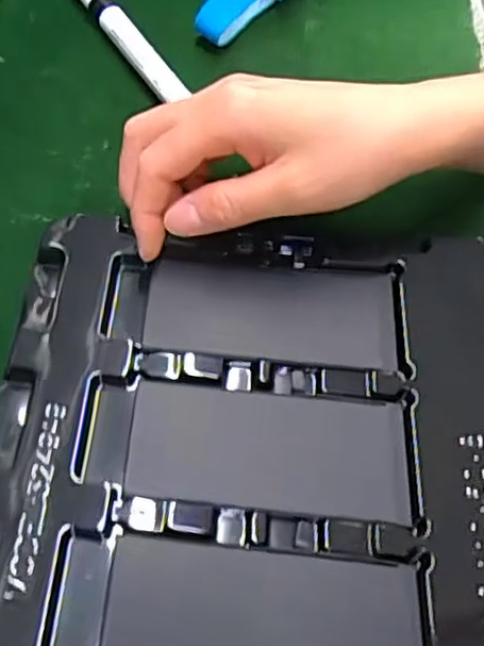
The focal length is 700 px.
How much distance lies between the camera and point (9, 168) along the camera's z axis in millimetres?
363

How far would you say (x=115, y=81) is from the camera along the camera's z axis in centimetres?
38.3

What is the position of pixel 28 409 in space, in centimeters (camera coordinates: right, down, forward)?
(-8.7, 3.5, 28.4)

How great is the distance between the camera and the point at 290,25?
404 millimetres

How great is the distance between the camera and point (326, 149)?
11.15 inches

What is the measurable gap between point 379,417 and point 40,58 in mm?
271

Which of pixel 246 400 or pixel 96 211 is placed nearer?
pixel 246 400

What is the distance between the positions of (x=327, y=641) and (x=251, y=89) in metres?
0.21

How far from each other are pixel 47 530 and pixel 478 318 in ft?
0.66

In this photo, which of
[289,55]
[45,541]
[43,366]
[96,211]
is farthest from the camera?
[289,55]

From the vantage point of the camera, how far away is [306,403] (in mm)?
300

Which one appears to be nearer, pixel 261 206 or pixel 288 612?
pixel 288 612

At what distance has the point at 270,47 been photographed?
0.40m

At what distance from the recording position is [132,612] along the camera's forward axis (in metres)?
0.25

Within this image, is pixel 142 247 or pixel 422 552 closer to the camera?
pixel 422 552

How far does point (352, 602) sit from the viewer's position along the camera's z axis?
264mm

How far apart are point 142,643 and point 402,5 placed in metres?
0.36

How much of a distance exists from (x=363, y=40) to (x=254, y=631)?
0.31 m

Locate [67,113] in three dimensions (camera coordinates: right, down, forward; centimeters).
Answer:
(-9.7, -11.6, 37.6)

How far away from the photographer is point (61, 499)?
0.861ft

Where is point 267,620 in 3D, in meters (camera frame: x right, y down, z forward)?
(0.008, 0.103, 0.258)

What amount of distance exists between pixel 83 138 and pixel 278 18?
0.14m

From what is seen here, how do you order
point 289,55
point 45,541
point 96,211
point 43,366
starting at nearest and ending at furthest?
point 45,541 → point 43,366 → point 96,211 → point 289,55
